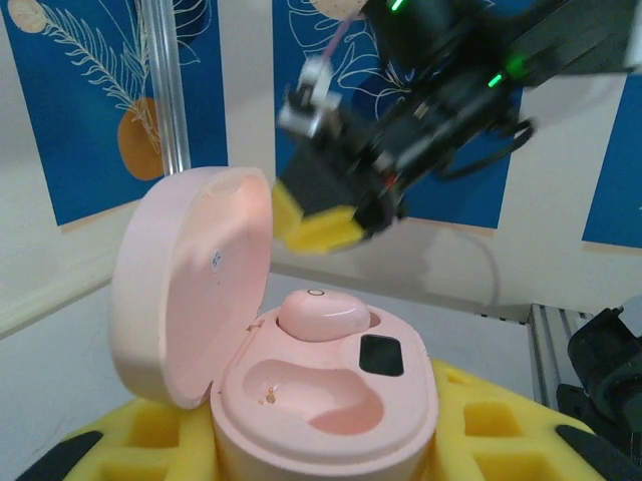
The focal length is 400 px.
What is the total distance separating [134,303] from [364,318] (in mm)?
53

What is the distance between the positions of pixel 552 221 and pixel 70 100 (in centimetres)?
79.8

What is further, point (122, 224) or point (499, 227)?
point (122, 224)

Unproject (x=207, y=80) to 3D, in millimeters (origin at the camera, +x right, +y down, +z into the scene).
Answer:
(-226, -315, 774)

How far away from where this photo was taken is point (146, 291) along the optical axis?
0.203ft

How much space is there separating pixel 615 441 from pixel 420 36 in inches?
15.20

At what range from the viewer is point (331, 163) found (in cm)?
27.4

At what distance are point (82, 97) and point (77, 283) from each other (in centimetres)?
31.7

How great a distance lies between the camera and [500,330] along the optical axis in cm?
60.3

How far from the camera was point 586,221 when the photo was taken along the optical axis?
606mm

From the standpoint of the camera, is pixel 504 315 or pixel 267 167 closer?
pixel 504 315

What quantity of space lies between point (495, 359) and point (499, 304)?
18.8cm

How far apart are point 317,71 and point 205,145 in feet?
1.884

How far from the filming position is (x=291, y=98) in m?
0.315

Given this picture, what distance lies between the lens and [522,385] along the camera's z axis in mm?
493

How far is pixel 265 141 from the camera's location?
0.772m

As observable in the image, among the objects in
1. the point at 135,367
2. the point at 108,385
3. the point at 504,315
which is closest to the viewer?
the point at 135,367

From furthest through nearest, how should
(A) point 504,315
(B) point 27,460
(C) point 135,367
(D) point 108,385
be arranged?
(A) point 504,315
(D) point 108,385
(B) point 27,460
(C) point 135,367

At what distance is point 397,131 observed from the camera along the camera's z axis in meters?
0.277

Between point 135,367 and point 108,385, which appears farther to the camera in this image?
point 108,385

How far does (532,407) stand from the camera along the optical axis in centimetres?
7.4

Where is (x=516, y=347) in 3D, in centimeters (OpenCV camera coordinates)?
(28.0, 15.4, 56.4)

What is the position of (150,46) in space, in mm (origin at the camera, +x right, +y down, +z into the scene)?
(-329, -374, 755)
